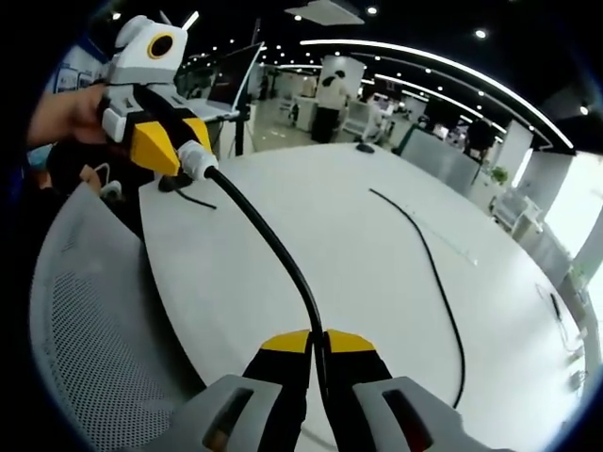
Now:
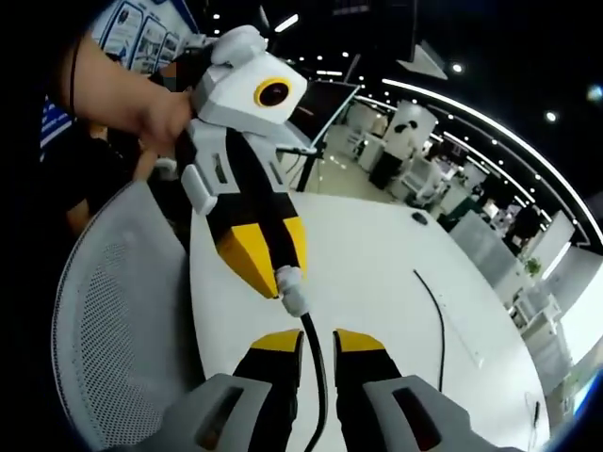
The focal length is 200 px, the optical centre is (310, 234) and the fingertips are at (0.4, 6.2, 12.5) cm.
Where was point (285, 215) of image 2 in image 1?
[184, 116]
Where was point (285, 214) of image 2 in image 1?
[184, 116]
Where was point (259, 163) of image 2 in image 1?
[160, 96]
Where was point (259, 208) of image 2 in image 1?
[159, 115]
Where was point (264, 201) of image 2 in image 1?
[164, 112]
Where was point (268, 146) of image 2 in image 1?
[168, 88]
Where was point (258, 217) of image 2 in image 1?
[158, 119]
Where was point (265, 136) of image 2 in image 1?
[165, 83]
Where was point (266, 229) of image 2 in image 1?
[165, 123]
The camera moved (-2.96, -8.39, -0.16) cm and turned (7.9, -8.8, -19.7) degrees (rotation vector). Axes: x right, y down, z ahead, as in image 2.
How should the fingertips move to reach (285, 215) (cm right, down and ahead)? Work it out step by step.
Same point in image 1: (184, 116)
Lens distortion: too large to triangulate
Estimated depth ≈ 13.7 cm
Right of the camera = (x − centre x) × depth ÷ focal length = (285 − 310) × 13.7 ÷ 200 = -1.7 cm
Down from the camera = (y − centre y) × depth ÷ focal length = (215 − 234) × 13.7 ÷ 200 = -1.3 cm
Offset = (right, down, depth) − fingertips = (-1.7, -1.3, 13.7) − (0.4, 6.2, 12.5) = (-2.1, -7.5, 1.2) cm
Between the fingers? no
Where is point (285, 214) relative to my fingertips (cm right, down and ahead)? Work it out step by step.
Same point in image 1: (184, 116)
Lens distortion: too large to triangulate
Estimated depth ≈ 13.7 cm
Right of the camera = (x − centre x) × depth ÷ focal length = (285 − 310) × 13.7 ÷ 200 = -1.7 cm
Down from the camera = (y − centre y) × depth ÷ focal length = (214 − 234) × 13.7 ÷ 200 = -1.4 cm
Offset = (right, down, depth) − fingertips = (-1.7, -1.4, 13.7) − (0.4, 6.2, 12.5) = (-2.1, -7.6, 1.2) cm
Between the fingers? no
